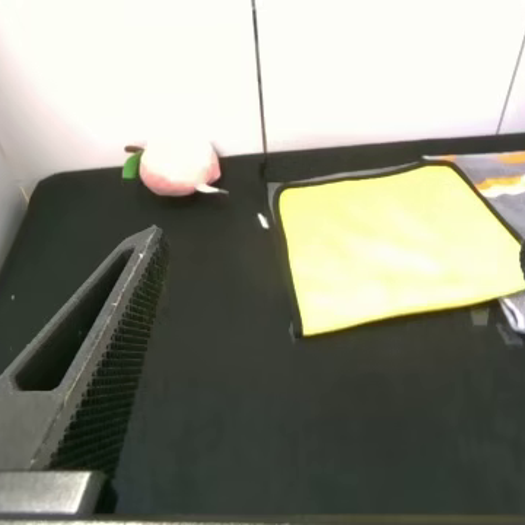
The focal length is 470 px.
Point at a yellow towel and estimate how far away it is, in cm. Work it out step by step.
Position in the image: (403, 250)
Opposite edges: (289, 263), (499, 223)
Size in pixels = √((499 - 289)² + (263 - 223)²) = 214 px
Actual size ≈ 28.2 cm
Depth = focal length · actual size / size in pixels = 470 · 28.2 / 214 = 61.9 cm
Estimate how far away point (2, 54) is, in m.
0.625
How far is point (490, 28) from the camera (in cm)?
69.0
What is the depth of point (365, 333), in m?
0.509
